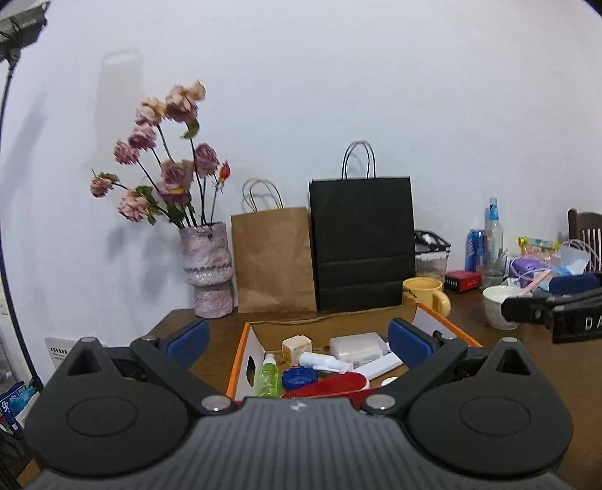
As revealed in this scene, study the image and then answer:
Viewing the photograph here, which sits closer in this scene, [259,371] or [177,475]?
[177,475]

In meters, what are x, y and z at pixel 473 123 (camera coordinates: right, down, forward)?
(0.573, -0.425, 0.728)

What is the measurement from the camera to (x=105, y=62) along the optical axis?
0.662 meters

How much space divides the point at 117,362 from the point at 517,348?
14.1 cm

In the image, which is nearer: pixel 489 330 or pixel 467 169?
pixel 489 330

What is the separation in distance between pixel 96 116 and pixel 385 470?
3.624 feet

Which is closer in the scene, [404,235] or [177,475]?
[177,475]

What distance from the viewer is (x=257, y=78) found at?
70.4 cm

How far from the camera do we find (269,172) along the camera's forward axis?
2.466 feet

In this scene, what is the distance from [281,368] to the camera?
45.0 cm

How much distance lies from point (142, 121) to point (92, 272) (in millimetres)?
594

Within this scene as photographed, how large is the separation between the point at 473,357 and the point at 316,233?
603mm

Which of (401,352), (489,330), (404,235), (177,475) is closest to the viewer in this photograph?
(177,475)

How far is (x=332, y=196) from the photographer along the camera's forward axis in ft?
2.188

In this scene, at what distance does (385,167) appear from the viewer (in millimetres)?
755

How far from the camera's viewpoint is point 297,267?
71.7cm

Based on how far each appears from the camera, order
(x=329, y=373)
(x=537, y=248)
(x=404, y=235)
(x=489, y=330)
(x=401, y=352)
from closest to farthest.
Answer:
(x=401, y=352), (x=329, y=373), (x=489, y=330), (x=404, y=235), (x=537, y=248)

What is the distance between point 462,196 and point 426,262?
28.2 cm

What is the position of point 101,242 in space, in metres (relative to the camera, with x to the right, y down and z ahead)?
(-0.668, -0.031, 0.773)

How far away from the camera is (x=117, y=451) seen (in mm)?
36

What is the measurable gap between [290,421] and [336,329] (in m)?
0.463

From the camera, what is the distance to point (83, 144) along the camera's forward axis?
71.4 centimetres

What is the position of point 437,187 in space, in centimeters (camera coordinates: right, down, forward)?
(41.6, -19.6, 76.6)
